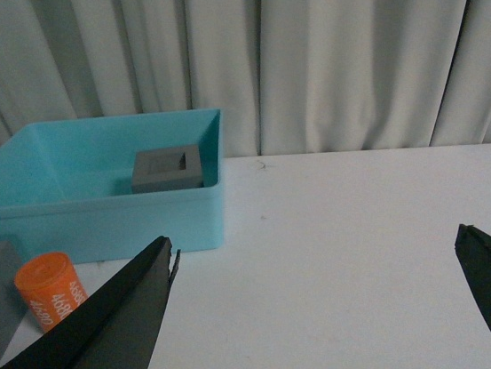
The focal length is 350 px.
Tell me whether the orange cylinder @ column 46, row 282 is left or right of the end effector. Left, that's it.
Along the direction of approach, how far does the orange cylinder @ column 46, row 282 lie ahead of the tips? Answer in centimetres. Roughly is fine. 15 cm along the approach axis.
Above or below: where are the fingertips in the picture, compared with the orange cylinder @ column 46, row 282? The fingertips appear above the orange cylinder @ column 46, row 282 in the picture.
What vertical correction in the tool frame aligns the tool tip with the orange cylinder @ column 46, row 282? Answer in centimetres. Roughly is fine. Shift 19 cm down.
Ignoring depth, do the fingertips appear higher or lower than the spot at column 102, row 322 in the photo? The fingertips are higher in the photo.
